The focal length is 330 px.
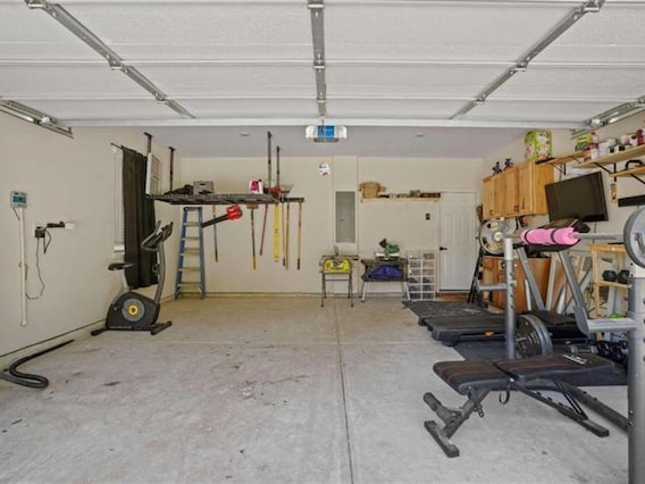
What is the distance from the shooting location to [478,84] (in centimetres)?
264

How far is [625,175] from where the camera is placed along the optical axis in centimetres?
341

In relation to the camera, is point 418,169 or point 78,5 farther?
point 418,169

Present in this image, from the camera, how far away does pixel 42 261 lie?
3740 millimetres

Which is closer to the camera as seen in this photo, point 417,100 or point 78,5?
point 78,5

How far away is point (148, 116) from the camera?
11.7 feet

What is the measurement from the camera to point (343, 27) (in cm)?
196

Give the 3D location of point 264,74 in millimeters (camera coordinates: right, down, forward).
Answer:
(-436, -1265, 2519)

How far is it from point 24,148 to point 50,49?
1.84m

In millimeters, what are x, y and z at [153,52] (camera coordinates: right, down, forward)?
(-1127, -1270, 2273)

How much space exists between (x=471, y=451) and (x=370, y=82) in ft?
8.66

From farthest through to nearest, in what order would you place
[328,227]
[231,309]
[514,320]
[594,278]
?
1. [328,227]
2. [231,309]
3. [594,278]
4. [514,320]

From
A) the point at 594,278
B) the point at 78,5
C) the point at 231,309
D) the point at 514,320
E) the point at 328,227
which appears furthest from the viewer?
the point at 328,227

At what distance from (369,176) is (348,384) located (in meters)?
4.80

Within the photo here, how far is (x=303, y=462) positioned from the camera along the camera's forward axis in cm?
183

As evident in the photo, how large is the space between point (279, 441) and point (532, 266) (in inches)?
175

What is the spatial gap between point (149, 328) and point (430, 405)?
12.4 ft

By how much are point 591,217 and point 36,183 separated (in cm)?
631

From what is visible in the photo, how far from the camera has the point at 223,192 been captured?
22.4 ft

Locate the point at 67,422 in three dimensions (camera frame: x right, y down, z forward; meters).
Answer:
(-1.72, 1.22, 2.31)

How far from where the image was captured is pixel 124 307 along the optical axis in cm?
451

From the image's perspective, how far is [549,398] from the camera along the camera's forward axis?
239 cm

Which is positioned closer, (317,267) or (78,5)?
(78,5)
